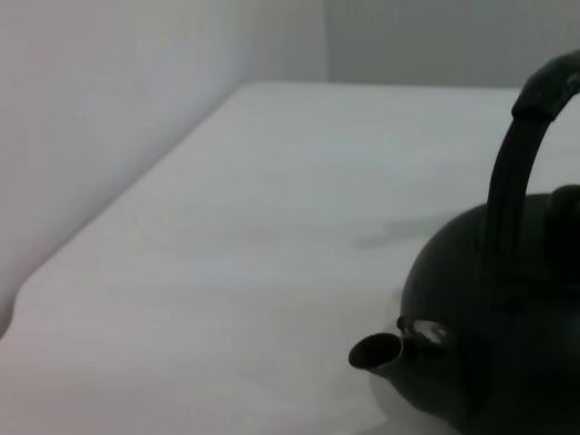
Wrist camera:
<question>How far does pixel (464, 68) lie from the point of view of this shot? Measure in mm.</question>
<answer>937</answer>
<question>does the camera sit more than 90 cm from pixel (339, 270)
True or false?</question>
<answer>False.</answer>
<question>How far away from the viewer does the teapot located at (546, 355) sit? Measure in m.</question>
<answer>0.254</answer>
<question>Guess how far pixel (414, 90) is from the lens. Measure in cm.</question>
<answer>69.8</answer>
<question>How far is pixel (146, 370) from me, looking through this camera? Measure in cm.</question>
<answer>37.0</answer>
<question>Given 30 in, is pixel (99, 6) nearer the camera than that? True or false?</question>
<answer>True.</answer>
